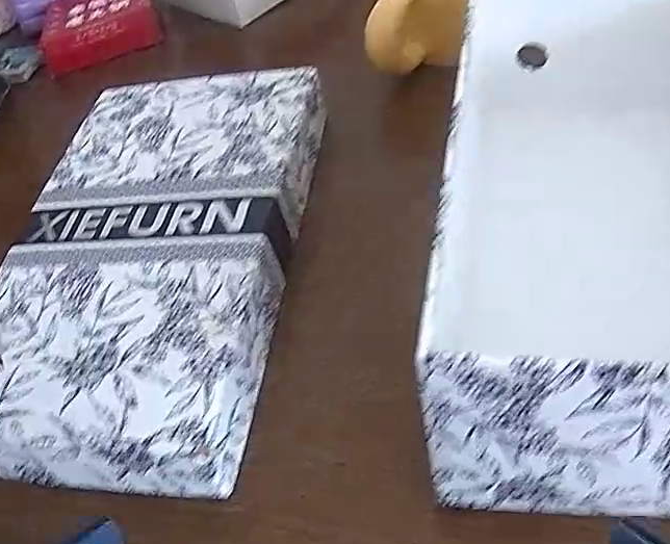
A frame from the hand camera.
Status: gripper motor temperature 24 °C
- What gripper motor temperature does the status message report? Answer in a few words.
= 24 °C
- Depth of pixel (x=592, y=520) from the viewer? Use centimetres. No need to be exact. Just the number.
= 27
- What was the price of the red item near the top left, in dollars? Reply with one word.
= Unknown
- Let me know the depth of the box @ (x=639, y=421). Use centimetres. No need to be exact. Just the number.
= 23
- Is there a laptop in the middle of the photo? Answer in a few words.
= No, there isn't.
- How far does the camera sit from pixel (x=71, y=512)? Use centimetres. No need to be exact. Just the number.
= 30
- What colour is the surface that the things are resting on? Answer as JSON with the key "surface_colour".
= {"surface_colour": "brown"}
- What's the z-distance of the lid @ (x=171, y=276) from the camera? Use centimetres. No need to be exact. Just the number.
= 34
